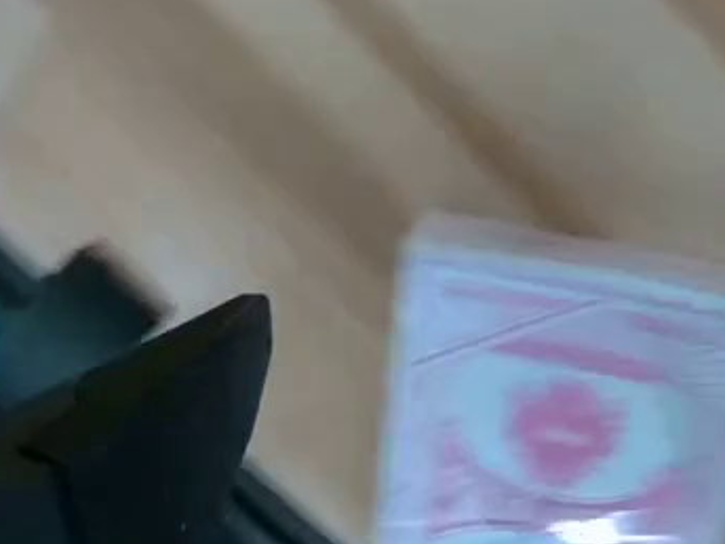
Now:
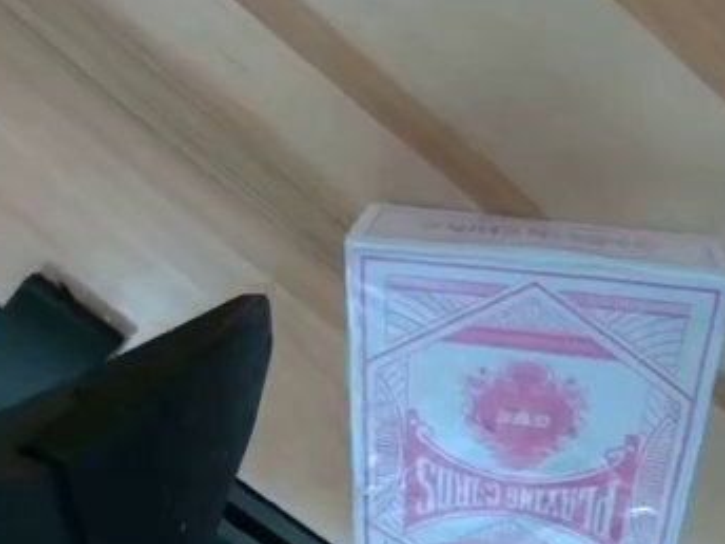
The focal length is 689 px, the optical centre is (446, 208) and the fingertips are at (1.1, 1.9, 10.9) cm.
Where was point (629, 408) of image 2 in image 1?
[669, 432]
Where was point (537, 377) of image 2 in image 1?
[580, 395]
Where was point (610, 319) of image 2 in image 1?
[664, 343]
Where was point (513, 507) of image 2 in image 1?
[542, 524]
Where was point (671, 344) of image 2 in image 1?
[717, 373]
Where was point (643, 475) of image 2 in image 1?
[679, 503]
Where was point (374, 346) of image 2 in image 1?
[419, 351]
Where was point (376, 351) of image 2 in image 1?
[421, 355]
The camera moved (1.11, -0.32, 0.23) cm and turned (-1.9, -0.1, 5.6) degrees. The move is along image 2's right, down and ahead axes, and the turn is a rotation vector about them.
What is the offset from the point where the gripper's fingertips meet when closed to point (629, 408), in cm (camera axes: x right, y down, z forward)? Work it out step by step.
Match in image 1: (669, 432)
Lens distortion: small
Corrected for the turn = (669, 432) rotated by (1.9, 0.1, -5.6) degrees = (688, 385)
Shift in x = 688 − 629 = 59 px
Pixels from centre = 688 − 446 = 242 px
Depth = (focal length × move right − pixels from centre × move ahead) ÷ shift = (689 × 1.11 − 242 × 0.23) ÷ 59 = (764.79 − 55.66) ÷ 59 = 709.13 ÷ 59 = 12.0 cm
Right of the camera = (x − centre x) × depth ÷ focal length = (629 − 446) × 12.0 ÷ 689 = 3.2 cm
Down from the camera = (y − centre y) × depth ÷ focal length = (408 − 208) × 12.0 ÷ 689 = 3.5 cm
From the fingertips = (right, down, depth) − fingertips = (3.2, 3.5, 12.0) − (1.1, 1.9, 10.9) = (2.1, 1.6, 1.1) cm
Is that point where the fingertips would close? no
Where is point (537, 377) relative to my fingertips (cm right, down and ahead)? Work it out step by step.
Match in image 1: (580, 395)
Lens distortion: small
Corrected for the turn = (580, 395) rotated by (1.9, 0.1, -5.6) degrees = (597, 357)
Shift in x = 597 − 537 = 60 px
Pixels from centre = 597 − 446 = 151 px
Depth = (focal length × move right − pixels from centre × move ahead) ÷ shift = (689 × 1.11 − 151 × 0.23) ÷ 60 = (764.79 − 34.73) ÷ 60 = 730.06 ÷ 60 = 12.2 cm
Right of the camera = (x − centre x) × depth ÷ focal length = (537 − 446) × 12.2 ÷ 689 = 1.6 cm
Down from the camera = (y − centre y) × depth ÷ focal length = (377 − 208) × 12.2 ÷ 689 = 3.0 cm
From the fingertips = (right, down, depth) − fingertips = (1.6, 3.0, 12.2) − (1.1, 1.9, 10.9) = (0.5, 1.1, 1.3) cm
Is that point where the fingertips would close? maybe
